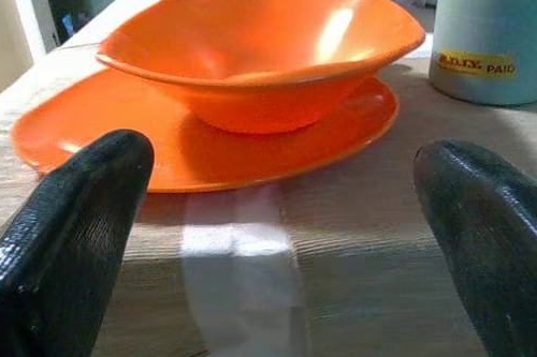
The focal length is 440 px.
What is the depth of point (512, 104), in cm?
27.3
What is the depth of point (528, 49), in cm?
25.5
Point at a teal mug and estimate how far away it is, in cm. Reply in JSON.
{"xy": [504, 10], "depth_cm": 24.7}
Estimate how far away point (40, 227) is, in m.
0.064
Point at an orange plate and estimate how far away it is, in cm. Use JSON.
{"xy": [200, 158], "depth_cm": 23.7}
